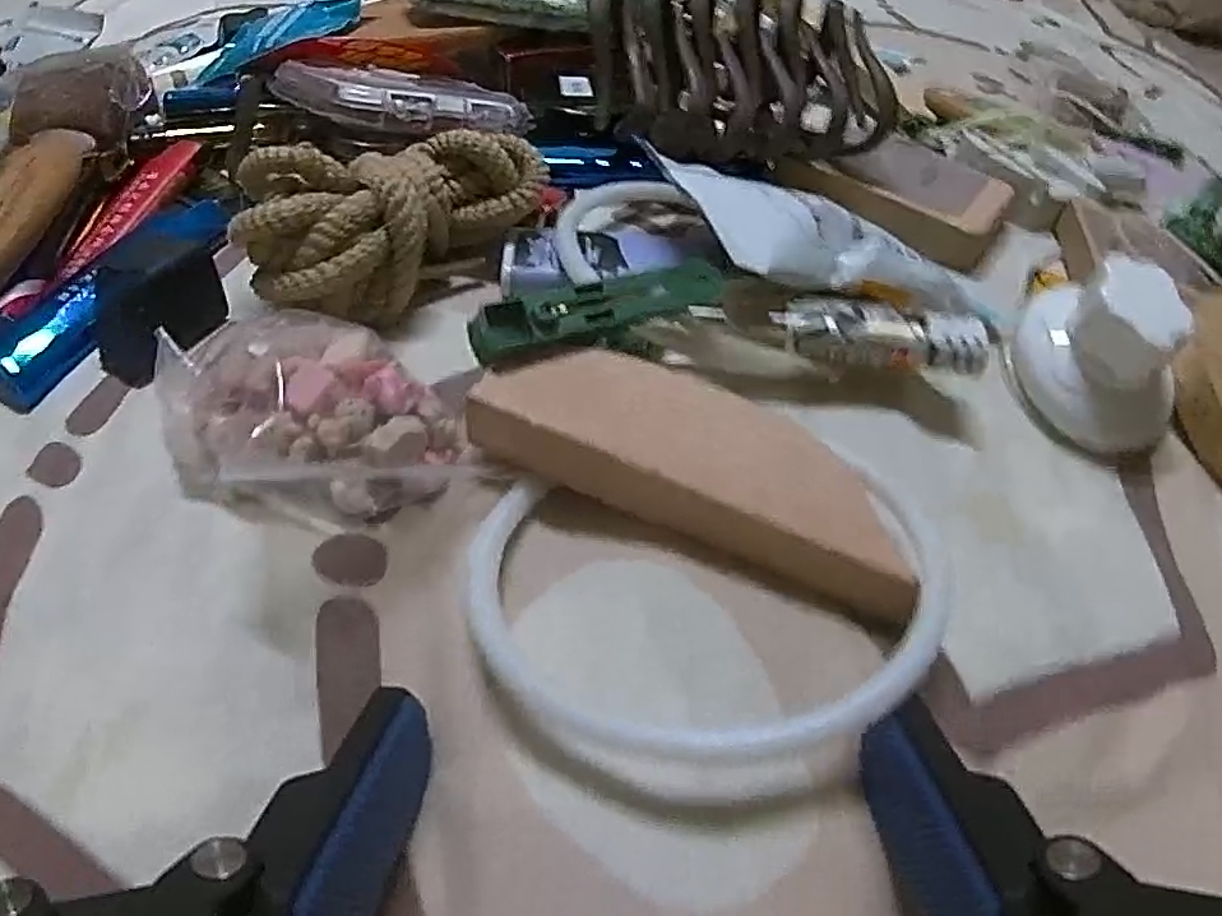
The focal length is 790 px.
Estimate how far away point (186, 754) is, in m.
0.103
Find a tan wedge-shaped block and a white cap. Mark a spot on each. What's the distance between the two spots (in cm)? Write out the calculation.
Tan wedge-shaped block: pixel (663, 448), depth ≈ 13.9 cm
White cap: pixel (1132, 320), depth ≈ 15.6 cm
Gap across the image ≈ 11.8 cm
Depth gap = 15.6 − 13.9 = 1.7 cm
Distance = √(gap across the image² + depth gap²) = √(11.8² + 1.7²) = 11.9 cm
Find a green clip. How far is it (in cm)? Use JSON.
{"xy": [586, 315], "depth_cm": 14.7}
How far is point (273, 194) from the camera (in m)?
0.151
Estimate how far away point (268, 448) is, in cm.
13.4
